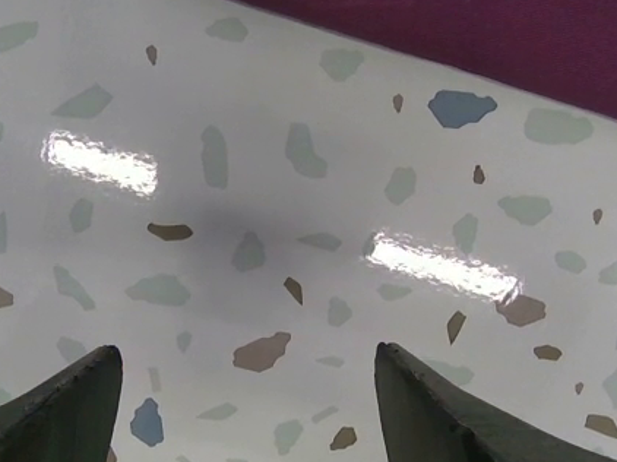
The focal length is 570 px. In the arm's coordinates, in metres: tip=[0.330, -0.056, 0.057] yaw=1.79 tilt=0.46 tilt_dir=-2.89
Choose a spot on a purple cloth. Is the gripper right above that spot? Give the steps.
Purple cloth: pixel (594, 5)
Spot straight below the gripper: (255, 281)
Gap right in the picture ≈ 0.092 m
Gap up in the picture ≈ 0.085 m
Picture right, in the arm's axes = (cos(yaw), sin(yaw)) = (cos(1.79), sin(1.79)) = (-0.217, 0.976)
Picture up, in the arm's axes = (-sin(yaw), cos(yaw)) = (-0.976, -0.217)
Move = gap right × picture right + gap up × picture up = 0.092 × (-0.217, 0.976) + 0.085 × (-0.976, -0.217) = (-0.103, 0.071) m
New position = tip + move = (0.330, -0.056) + (-0.103, 0.071) = (0.227, 0.015) m
Length of the move = √((-0.103)² + 0.071²) = 0.125 m
Lined up (within 0.02 m)? 0.125 ≥ 0.02, so no
